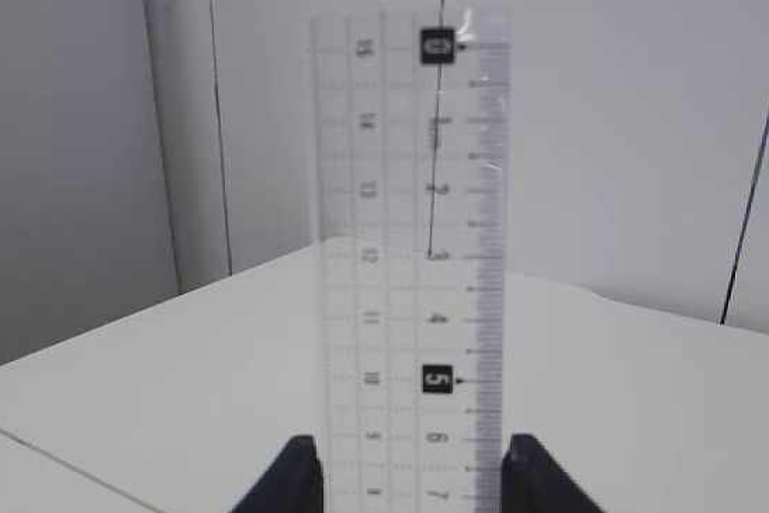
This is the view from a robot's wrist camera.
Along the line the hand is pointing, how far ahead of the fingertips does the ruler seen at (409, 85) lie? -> about 0.009 m
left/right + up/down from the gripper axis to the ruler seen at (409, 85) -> 0.001 m to the right, then 0.061 m up
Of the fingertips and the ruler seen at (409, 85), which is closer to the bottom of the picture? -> the fingertips
